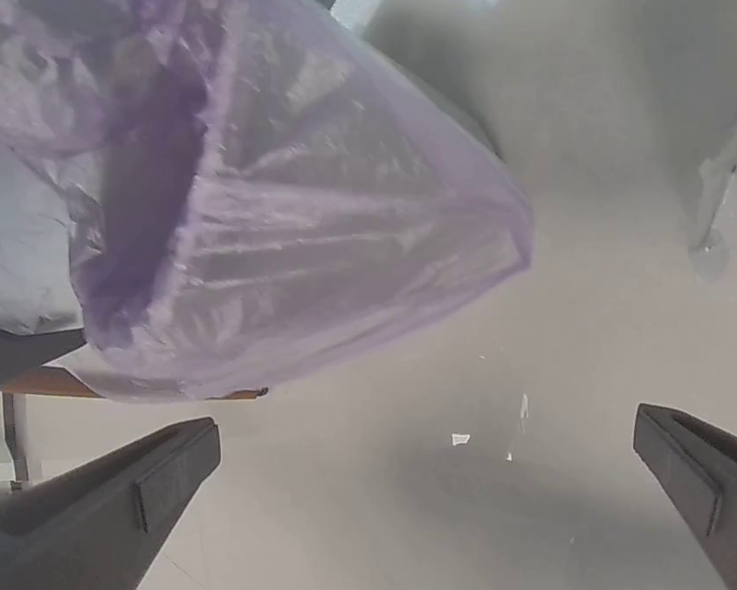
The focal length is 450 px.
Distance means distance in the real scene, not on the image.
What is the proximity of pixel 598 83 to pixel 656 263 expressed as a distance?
0.127m

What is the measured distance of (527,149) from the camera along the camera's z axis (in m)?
0.298

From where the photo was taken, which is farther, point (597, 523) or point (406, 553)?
point (406, 553)

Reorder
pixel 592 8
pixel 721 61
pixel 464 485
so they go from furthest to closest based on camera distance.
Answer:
pixel 464 485
pixel 592 8
pixel 721 61

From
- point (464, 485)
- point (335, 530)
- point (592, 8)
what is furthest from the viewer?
point (335, 530)

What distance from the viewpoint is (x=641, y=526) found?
0.788 ft

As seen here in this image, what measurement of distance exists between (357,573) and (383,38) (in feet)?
1.741

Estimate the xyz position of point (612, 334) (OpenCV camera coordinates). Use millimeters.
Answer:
(147, 28, 254)

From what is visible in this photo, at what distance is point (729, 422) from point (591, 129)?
20.0 centimetres

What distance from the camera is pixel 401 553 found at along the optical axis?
0.379 m

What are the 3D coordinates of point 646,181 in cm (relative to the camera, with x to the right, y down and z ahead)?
(16.7, -6.4, 23.5)

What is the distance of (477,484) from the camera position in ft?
1.070

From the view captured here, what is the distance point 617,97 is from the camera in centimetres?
24.4

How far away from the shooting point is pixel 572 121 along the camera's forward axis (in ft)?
0.889

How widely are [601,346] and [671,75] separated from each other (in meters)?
0.176

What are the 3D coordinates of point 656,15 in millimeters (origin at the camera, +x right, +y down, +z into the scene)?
(184, -175, 217)

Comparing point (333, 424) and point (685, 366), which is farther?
point (333, 424)

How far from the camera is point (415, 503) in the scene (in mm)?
369

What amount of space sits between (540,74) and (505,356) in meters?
0.206

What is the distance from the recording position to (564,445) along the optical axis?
278mm

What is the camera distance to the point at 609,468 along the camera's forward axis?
10.07 inches

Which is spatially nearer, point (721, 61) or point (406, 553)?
point (721, 61)

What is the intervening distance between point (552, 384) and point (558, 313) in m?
0.047
